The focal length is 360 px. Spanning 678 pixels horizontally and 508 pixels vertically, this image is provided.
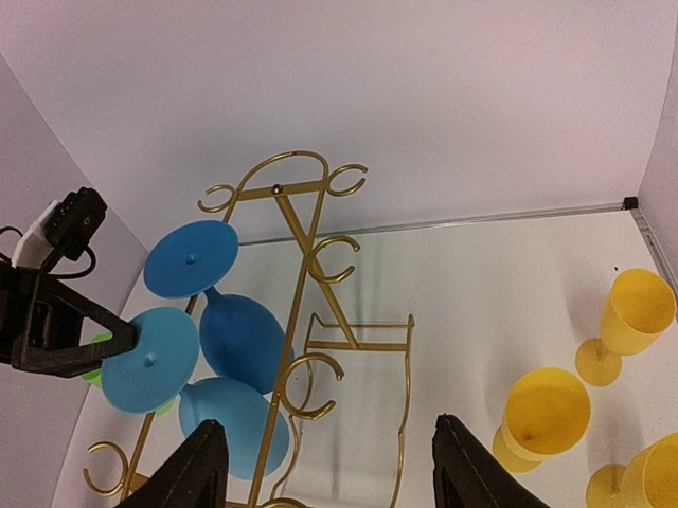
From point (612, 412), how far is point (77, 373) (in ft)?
1.924

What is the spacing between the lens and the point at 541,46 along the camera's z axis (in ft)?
1.302

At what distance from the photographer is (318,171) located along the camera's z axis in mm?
630

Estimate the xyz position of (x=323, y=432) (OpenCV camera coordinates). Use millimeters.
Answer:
(-12, 249, 470)

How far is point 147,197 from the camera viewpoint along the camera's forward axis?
726 millimetres

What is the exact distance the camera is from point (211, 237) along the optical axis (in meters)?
0.257

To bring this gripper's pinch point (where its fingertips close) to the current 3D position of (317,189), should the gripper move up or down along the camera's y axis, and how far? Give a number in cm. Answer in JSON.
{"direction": "up", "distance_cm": 10.2}

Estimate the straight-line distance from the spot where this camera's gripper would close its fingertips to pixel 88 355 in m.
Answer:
0.181

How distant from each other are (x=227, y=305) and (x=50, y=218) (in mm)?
163

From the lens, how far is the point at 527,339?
0.466 meters

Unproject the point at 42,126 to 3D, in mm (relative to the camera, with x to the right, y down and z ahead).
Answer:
(-609, -271, 567)

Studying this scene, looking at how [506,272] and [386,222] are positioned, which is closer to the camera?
[506,272]

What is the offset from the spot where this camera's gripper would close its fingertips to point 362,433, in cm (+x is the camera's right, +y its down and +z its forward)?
(4.3, 19.1, 36.1)

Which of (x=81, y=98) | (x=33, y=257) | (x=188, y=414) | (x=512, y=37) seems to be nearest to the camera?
(x=33, y=257)

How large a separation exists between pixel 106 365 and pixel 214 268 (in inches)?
3.87

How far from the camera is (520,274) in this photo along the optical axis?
53.6 cm

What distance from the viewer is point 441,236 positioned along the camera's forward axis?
25.14 inches

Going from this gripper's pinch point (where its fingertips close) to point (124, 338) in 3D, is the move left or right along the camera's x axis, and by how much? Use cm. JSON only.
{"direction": "left", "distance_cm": 13.1}

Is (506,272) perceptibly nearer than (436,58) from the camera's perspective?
No

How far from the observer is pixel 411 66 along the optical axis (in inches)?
18.20

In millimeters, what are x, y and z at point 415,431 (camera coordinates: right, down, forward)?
(111, 234, 435)

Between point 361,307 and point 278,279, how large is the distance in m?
0.182

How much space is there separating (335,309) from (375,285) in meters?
0.209

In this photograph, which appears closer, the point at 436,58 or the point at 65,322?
the point at 65,322

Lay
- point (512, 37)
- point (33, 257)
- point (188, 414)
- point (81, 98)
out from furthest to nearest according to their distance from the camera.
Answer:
point (81, 98) > point (512, 37) > point (188, 414) > point (33, 257)

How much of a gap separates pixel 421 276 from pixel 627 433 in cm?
41.0

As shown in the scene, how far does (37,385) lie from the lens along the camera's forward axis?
1.695 feet
